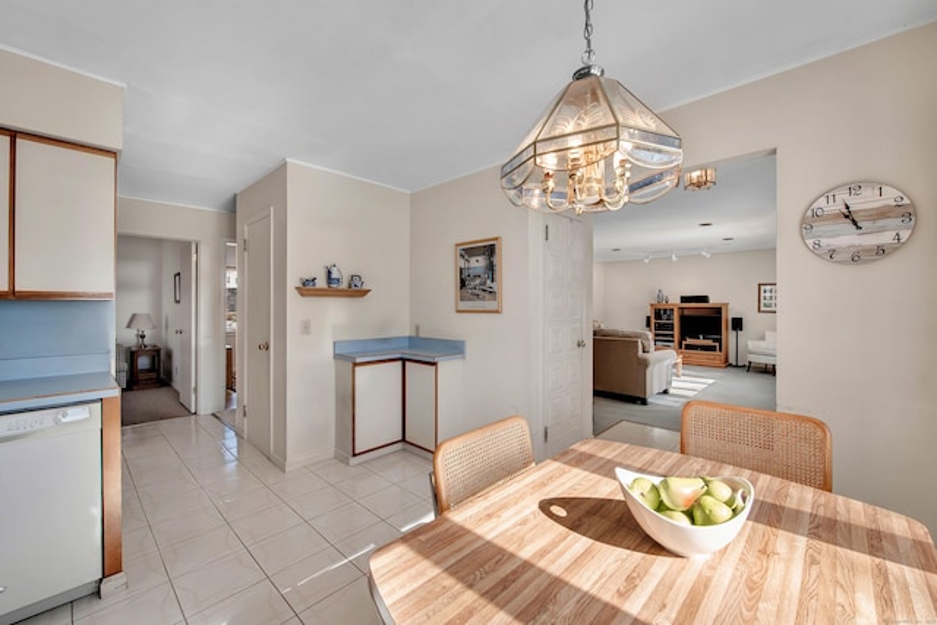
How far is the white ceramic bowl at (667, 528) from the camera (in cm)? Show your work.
Opposite edges: (615, 479), (754, 489)
True size ≈ 30.7 cm
Size in the image = sqrt((754 - 615)^2 + (489 - 479)^2) = 139 px
Focal length ≈ 390 px
Depth = focal length * true size / size in the image = 390 * 30.7 / 139 = 86.1 cm
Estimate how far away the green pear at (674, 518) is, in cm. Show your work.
Opposite edges: (659, 513), (692, 523)
True size ≈ 7.7 cm
Size in the image = sqrt((692 - 659)^2 + (523 - 513)^2) = 34 px
Depth = focal length * true size / size in the image = 390 * 7.7 / 34 = 88.3 cm
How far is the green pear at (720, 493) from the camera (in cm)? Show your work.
Opposite edges: (703, 479), (733, 493)
True size ≈ 7.8 cm
Size in the image = sqrt((733 - 703)^2 + (493 - 479)^2) = 33 px
Depth = focal length * true size / size in the image = 390 * 7.8 / 33 = 92.2 cm
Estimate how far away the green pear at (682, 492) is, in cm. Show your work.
Opposite edges: (658, 489), (706, 489)
True size ≈ 11.4 cm
Size in the image = 706 - 658 = 48 px
Depth = focal length * true size / size in the image = 390 * 11.4 / 48 = 92.6 cm
